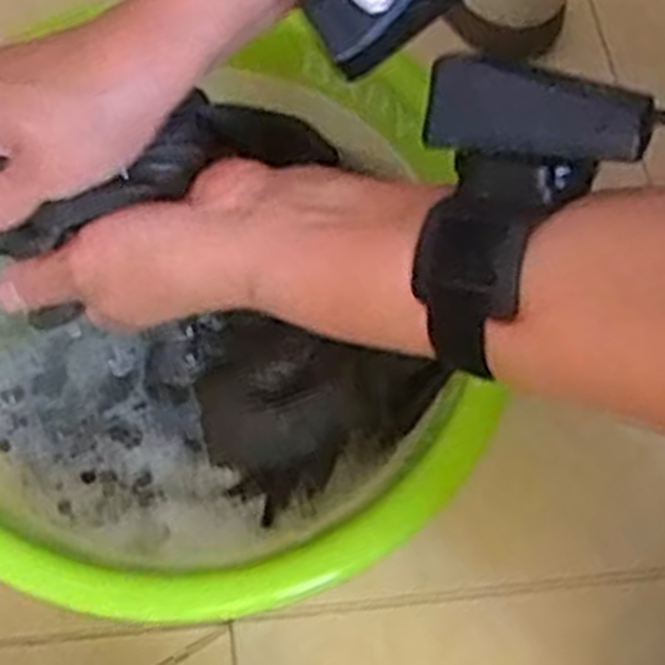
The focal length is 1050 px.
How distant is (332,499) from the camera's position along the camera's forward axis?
559 millimetres

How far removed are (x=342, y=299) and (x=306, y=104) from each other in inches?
12.03

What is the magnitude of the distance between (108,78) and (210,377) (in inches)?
9.10

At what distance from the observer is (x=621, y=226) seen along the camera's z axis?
1.064 feet

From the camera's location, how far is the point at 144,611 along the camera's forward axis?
1.564ft

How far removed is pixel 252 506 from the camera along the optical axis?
558 millimetres

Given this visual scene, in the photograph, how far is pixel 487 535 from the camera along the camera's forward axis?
2.030ft

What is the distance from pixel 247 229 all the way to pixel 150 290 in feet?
0.150

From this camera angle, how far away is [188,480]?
0.561 m

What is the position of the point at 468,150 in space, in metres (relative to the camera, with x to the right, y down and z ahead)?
(0.045, -0.062, 0.355)

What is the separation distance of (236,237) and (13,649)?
0.322 metres

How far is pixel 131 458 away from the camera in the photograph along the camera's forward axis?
568 millimetres

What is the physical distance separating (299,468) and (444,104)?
26.0 cm

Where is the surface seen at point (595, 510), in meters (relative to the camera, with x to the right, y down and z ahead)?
(0.146, 0.098, 0.621)

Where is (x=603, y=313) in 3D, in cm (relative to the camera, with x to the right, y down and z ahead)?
(7.7, -0.6, 31.2)

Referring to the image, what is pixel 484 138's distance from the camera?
350 millimetres

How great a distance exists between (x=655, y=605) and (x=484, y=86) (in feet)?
1.184

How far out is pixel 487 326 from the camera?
33.6 cm
